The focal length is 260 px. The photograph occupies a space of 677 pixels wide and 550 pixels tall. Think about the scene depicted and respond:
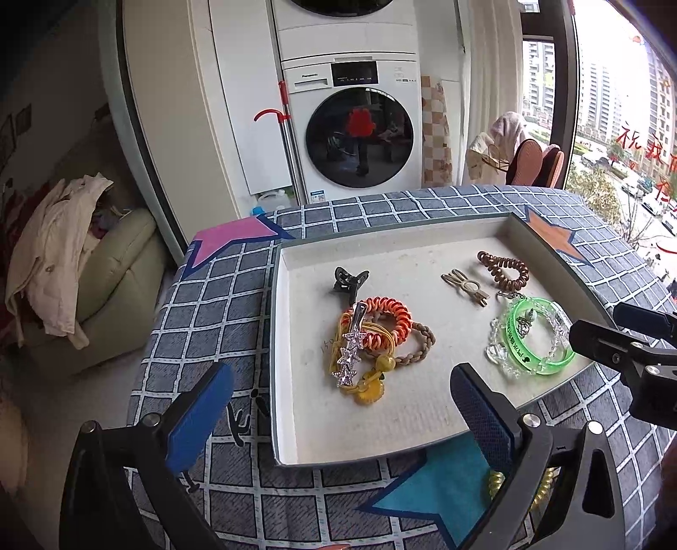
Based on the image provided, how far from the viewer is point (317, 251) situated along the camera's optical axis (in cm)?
27.3

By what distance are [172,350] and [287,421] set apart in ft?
0.511

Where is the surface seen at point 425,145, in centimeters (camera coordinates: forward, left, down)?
(113.0, -42.3, -72.7)

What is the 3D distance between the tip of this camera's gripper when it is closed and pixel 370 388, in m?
0.055

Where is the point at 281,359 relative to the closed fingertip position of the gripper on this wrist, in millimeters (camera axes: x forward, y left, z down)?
(54, 44, 17)

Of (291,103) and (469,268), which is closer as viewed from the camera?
(469,268)

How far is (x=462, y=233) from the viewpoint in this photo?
0.924 feet

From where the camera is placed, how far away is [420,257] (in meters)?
0.272

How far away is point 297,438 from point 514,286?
0.233m

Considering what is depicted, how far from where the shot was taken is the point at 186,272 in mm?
311

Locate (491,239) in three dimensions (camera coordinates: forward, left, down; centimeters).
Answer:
(28.7, -18.9, -6.3)

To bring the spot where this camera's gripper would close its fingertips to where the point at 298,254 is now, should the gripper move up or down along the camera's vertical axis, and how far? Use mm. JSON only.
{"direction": "up", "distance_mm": 71}

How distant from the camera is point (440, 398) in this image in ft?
0.536

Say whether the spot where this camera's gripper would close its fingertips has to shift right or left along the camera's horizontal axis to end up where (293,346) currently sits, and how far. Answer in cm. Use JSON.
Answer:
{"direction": "left", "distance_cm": 3.9}

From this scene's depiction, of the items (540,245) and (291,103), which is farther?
(291,103)

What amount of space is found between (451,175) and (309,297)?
1342 millimetres

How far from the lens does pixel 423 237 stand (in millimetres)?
278

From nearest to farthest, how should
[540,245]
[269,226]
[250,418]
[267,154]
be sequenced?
[250,418]
[540,245]
[269,226]
[267,154]

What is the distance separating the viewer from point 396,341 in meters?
0.187

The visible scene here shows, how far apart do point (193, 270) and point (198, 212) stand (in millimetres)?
690

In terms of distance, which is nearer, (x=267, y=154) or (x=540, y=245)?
(x=540, y=245)

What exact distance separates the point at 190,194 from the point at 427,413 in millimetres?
985

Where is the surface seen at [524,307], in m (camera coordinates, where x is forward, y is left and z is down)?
(0.194, -0.166, 0.016)

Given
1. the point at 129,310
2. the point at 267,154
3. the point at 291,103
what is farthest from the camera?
the point at 267,154

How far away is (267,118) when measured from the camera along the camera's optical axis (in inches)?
36.10

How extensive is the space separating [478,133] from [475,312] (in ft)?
3.711

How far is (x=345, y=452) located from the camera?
14.6 centimetres
